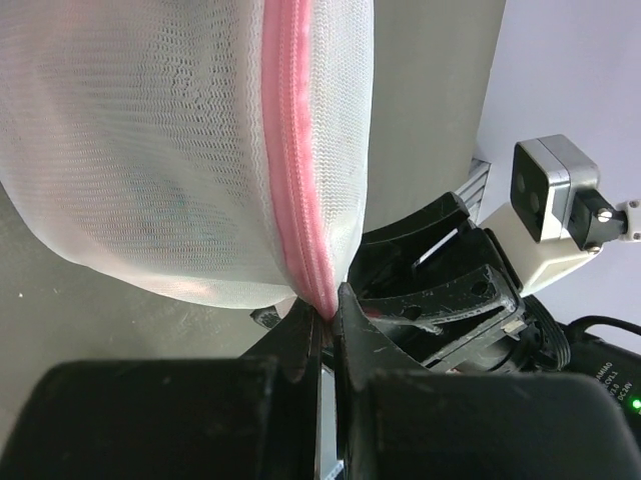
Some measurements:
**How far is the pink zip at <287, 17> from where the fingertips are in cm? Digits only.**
9.4

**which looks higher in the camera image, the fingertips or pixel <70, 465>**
the fingertips

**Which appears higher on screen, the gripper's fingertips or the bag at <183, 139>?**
the bag at <183, 139>

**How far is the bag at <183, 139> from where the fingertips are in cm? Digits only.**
7.5

